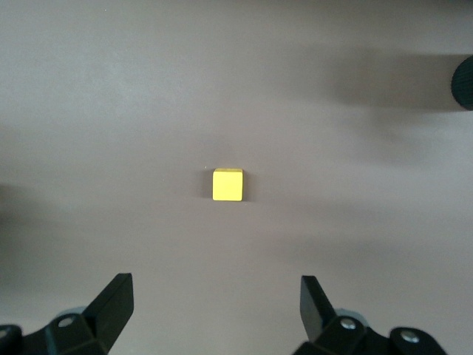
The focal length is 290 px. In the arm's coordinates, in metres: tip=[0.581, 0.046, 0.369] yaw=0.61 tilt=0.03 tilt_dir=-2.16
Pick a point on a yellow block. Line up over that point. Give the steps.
Yellow block: at (227, 185)
Spot straight below the gripper: (234, 189)
Gap right in the picture: about -0.012 m
Gap up in the picture: about 0.007 m
Picture right, in the arm's axes = (cos(yaw), sin(yaw)) = (cos(0.61), sin(0.61)) = (0.820, 0.573)
Picture up, in the arm's axes = (-sin(yaw), cos(yaw)) = (-0.573, 0.820)
Move = gap right * picture right + gap up * picture up = -0.012 * (0.820, 0.573) + 0.007 * (-0.573, 0.820) = (-0.014, -0.001) m
New position = tip + move = (0.581, 0.046) + (-0.014, -0.001) = (0.567, 0.045) m
Length of the move = sqrt((-0.014)^2 + (-0.001)^2) = 0.014 m
Lined up already (within 0.02 m)? 0.014 < 0.02, so yes
